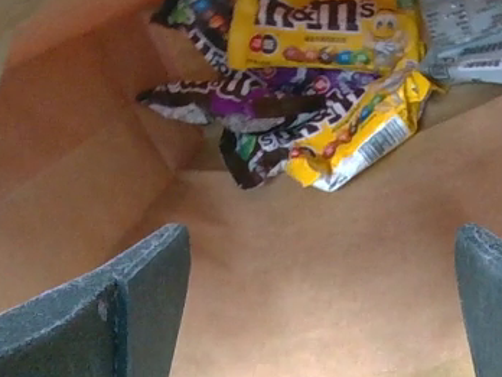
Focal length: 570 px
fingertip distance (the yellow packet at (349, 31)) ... 23 cm
